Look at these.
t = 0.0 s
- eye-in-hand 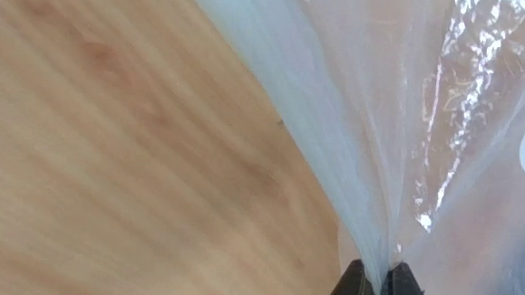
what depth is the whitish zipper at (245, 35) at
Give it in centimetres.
17.5
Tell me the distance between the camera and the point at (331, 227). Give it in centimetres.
20.9
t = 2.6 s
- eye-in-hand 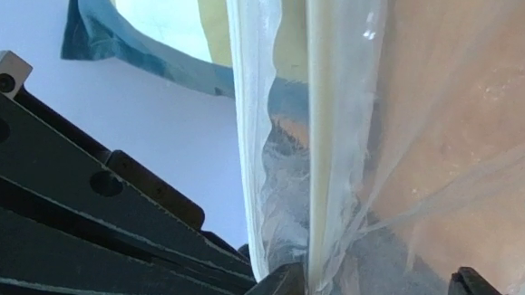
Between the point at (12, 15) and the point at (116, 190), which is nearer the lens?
point at (116, 190)
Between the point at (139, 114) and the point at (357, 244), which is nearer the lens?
point at (357, 244)
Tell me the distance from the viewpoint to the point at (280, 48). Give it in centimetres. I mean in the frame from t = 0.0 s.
17.6
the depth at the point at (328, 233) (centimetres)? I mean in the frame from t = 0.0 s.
20.9
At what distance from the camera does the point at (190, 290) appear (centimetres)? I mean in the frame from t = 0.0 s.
18.8
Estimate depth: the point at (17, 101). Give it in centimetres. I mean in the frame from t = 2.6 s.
19.2
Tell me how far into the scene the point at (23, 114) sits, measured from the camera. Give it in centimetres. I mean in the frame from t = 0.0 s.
15.6
